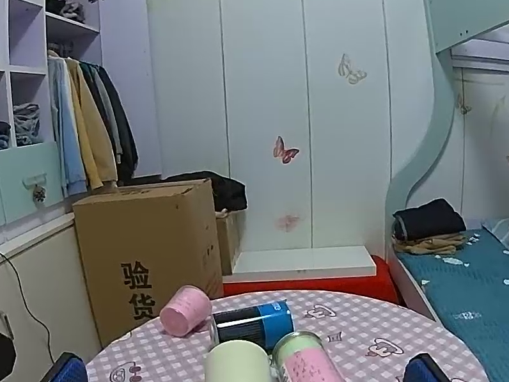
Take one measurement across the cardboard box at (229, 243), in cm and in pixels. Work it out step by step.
Real size ≈ 28.7 cm
Endpoints: (229, 212), (229, 274)
Size in pixels = 274 - 212 = 62 px
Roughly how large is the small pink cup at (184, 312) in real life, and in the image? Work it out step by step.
Real size ≈ 8.9 cm
Endpoints: (166, 331), (204, 293)
Size in pixels = sqrt((204 - 166)^2 + (331 - 293)^2) = 54 px
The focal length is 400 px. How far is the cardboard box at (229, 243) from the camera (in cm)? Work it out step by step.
Depth = focal length * real size / size in pixels = 400 * 28.7 / 62 = 185.2 cm
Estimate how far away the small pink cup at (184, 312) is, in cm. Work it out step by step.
Depth = focal length * real size / size in pixels = 400 * 8.9 / 54 = 65.9 cm
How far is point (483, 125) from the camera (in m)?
1.681
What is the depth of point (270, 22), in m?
1.691
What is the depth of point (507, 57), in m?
1.519
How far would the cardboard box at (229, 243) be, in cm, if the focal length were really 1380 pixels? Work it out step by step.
Depth = focal length * real size / size in pixels = 1380 * 28.7 / 62 = 638.8 cm
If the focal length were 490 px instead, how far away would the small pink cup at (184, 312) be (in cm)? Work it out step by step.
Depth = focal length * real size / size in pixels = 490 * 8.9 / 54 = 80.8 cm
